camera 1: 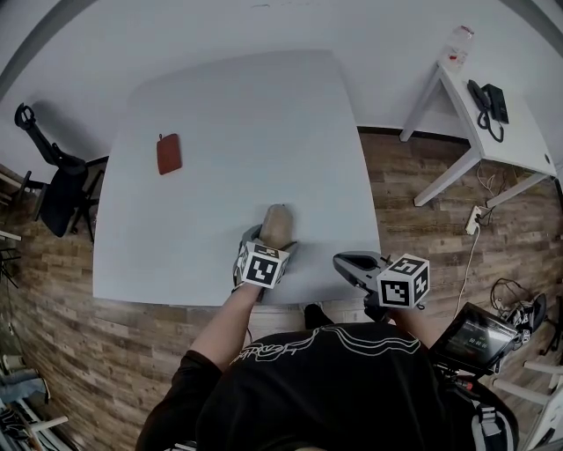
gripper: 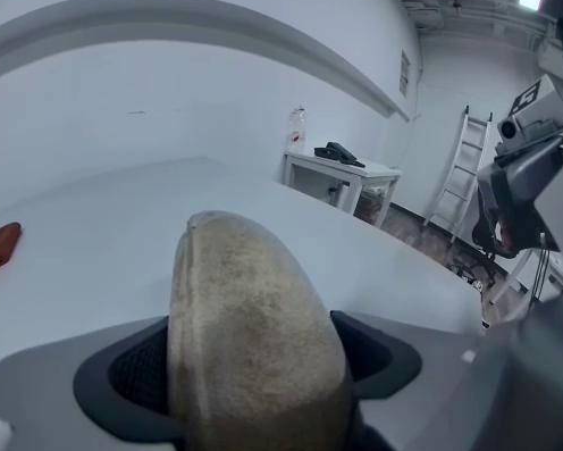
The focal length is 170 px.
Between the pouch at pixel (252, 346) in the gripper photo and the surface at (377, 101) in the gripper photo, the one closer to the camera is the pouch at pixel (252, 346) in the gripper photo.
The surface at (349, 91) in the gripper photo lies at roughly 48.5 inches from the camera.
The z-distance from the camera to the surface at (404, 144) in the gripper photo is 90.6 inches.
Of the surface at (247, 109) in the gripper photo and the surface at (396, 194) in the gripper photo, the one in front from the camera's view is the surface at (247, 109) in the gripper photo.
